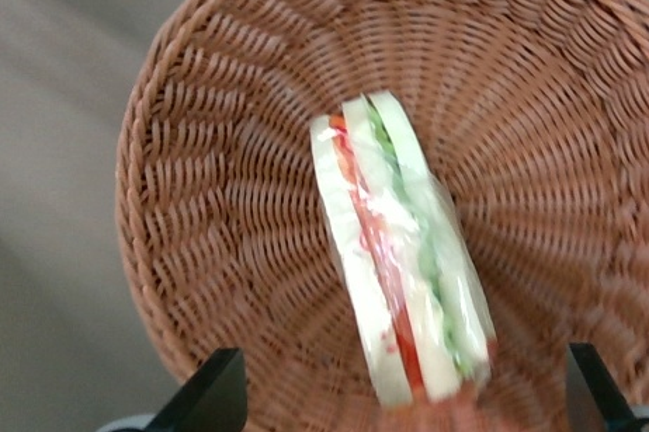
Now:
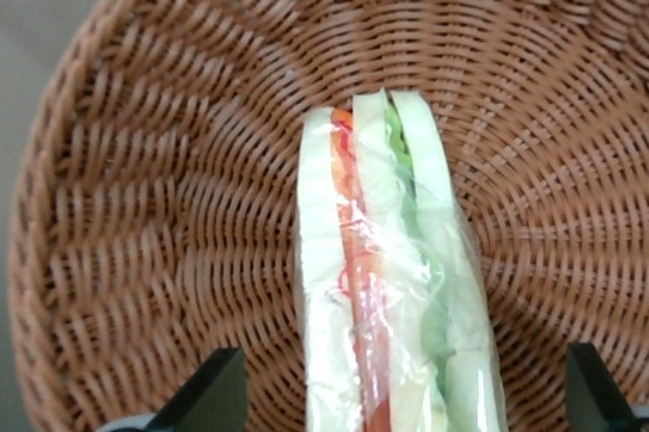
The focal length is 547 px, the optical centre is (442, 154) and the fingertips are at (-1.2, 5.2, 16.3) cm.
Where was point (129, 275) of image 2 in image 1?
[207, 264]
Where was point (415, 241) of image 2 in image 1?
[405, 205]
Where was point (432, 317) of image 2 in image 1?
[424, 253]
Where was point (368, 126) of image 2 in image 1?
[358, 127]
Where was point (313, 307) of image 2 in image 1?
[346, 261]
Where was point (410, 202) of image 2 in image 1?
[398, 178]
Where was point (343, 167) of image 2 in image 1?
[346, 161]
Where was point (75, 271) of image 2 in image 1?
[170, 268]
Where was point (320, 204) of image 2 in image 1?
[336, 191]
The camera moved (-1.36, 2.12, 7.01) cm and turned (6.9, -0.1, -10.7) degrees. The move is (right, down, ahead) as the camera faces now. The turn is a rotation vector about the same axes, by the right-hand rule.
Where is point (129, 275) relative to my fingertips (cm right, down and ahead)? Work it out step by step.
Same point in image 1: (207, 264)
Lens distortion: small
Corrected for the turn = (207, 264) rotated by (-6.9, 0.1, 10.7) degrees = (179, 287)
Parallax in x = 179 - 129 = 50 px
Pixels from centre = 179 - 442 = -263 px
Depth = (focal length · move right - pixels from centre · move ahead) / parallax = (547 · (-1.36) - (-263) · 7.01) / 50 = (-743.92 - (-1843.63)) / 50 = 1099.71 / 50 = 22.0 cm
Right of the camera = (x - centre x) · depth / focal length = (129 - 442) · 22.0 / 547 = -12.6 cm
Down from the camera = (y - centre y) · depth / focal length = (275 - 154) · 22.0 / 547 = 4.9 cm
From the fingertips = (right, down, depth) - fingertips = (-12.6, 4.9, 22.0) - (-1.2, 5.2, 16.3) = (-11.4, -0.3, 5.7) cm
Between the fingers? no
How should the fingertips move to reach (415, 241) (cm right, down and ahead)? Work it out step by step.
Same point in image 1: (405, 205)
Lens distortion: small
Corrected for the turn = (405, 205) rotated by (-6.9, 0.1, 10.7) degrees = (390, 264)
Parallax in x = 390 - 415 = -25 px
Pixels from centre = 390 - 442 = -52 px
Depth = (focal length · move right - pixels from centre · move ahead) / parallax = (547 · (-1.36) - (-52) · 7.01) / (-25) = (-743.92 - (-364.52)) / (-25) = -379.4 / (-25) = 15.2 cm
Right of the camera = (x - centre x) · depth / focal length = (415 - 442) · 15.2 / 547 = -0.8 cm
Down from the camera = (y - centre y) · depth / focal length = (241 - 154) · 15.2 / 547 = 2.4 cm
From the fingertips = (right, down, depth) - fingertips = (-0.8, 2.4, 15.2) - (-1.2, 5.2, 16.3) = (0.4, -2.8, -1.1) cm
Between the fingers? no
